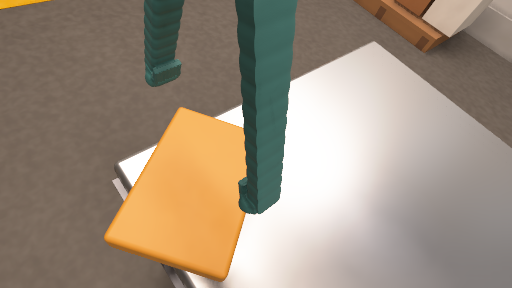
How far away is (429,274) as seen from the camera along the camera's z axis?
1.946ft

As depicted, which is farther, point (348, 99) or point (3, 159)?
point (3, 159)

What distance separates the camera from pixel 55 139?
149.0 cm

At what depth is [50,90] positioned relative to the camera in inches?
64.99

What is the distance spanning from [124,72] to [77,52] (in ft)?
1.135

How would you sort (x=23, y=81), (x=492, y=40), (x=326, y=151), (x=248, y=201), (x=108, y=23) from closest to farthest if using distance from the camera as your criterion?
(x=248, y=201) → (x=326, y=151) → (x=23, y=81) → (x=108, y=23) → (x=492, y=40)

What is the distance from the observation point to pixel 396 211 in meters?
0.663

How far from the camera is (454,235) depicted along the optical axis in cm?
65.8

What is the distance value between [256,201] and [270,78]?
0.146 m

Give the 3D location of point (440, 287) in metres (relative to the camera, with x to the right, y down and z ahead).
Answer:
(0.384, 0.299, 0.582)

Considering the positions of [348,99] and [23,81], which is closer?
[348,99]

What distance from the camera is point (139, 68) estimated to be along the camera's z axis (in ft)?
6.181

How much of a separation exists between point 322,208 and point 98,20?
7.249ft

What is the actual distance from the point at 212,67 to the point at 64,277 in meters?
1.487

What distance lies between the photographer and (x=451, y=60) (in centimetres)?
275.0

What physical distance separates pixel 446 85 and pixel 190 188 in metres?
2.743

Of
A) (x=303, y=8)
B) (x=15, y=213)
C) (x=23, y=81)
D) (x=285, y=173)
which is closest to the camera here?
(x=285, y=173)

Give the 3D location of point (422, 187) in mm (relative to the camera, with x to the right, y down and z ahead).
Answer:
(427, 112, 718)

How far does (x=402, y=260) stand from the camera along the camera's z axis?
598 millimetres

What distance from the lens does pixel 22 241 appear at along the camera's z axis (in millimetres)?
1207

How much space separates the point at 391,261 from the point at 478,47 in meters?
3.455

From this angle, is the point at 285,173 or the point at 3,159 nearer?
the point at 285,173

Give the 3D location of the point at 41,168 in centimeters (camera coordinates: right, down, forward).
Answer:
(-106.7, 12.2, 139.3)
